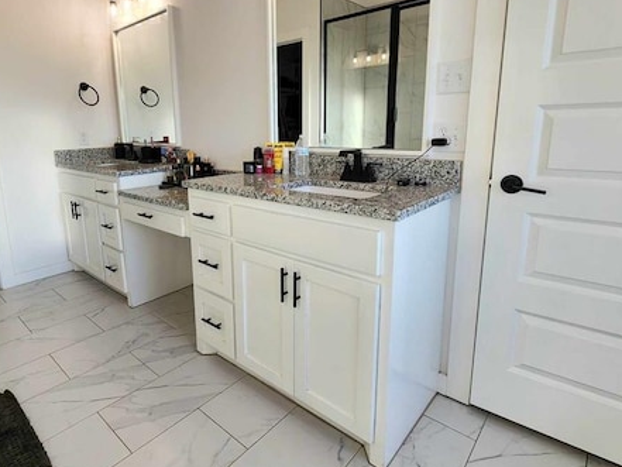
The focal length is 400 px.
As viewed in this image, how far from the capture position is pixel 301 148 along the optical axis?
1.99 m

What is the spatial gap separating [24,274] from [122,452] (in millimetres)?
2056

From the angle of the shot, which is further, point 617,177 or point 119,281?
point 119,281

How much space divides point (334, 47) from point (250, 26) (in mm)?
582

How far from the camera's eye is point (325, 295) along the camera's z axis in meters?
1.42

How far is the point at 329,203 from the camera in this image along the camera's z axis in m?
1.31

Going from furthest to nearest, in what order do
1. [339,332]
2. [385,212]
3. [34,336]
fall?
[34,336] > [339,332] > [385,212]

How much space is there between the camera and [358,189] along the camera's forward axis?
1.70m

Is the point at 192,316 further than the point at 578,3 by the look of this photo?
Yes

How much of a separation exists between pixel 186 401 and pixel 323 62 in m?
1.70

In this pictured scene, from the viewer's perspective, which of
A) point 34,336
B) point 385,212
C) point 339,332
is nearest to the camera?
point 385,212

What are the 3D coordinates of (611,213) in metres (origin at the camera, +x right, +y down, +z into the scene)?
(0.91, -0.07, 1.37)

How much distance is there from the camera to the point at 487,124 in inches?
59.6

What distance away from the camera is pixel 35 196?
109 inches

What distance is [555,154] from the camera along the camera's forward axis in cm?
141

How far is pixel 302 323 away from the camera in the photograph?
1.52 metres

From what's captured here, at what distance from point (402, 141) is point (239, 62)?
112 cm

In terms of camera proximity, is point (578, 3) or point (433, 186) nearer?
point (578, 3)

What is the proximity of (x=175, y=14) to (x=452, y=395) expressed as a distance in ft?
8.85

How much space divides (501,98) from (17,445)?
2.17 metres

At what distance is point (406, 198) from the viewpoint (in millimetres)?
1377

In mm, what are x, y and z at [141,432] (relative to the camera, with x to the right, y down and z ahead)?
(-673, 778, 1544)

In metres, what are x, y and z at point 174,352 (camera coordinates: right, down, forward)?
(-0.73, 0.62, 2.05)
